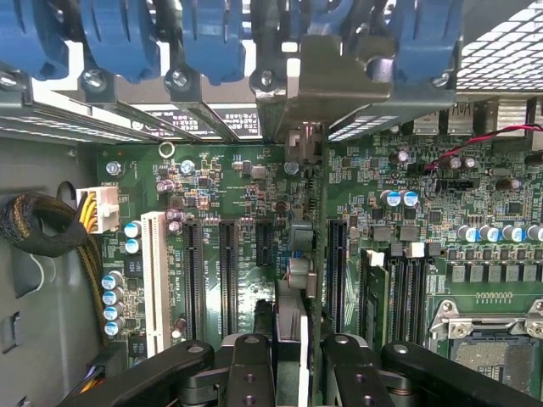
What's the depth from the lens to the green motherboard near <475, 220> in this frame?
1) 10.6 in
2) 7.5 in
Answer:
2)
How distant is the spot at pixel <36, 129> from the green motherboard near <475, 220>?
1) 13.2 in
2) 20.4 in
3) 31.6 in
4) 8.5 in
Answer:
4)
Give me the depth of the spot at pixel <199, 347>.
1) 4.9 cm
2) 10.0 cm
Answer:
2)
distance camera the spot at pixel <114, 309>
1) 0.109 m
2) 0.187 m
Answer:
2)
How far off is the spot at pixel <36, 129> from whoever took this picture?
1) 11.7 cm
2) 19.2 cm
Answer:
1)
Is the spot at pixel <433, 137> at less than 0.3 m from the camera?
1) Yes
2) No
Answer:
1)
